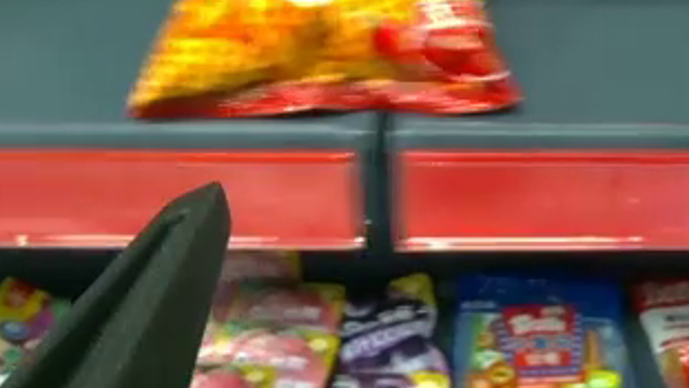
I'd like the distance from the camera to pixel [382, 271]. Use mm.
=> 731mm
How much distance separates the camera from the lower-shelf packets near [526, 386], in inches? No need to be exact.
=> 24in
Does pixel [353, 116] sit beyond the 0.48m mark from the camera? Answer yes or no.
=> no
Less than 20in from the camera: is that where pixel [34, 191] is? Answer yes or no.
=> yes
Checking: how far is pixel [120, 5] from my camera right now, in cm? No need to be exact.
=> 39cm
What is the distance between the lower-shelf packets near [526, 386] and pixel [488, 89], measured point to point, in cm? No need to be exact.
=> 39cm
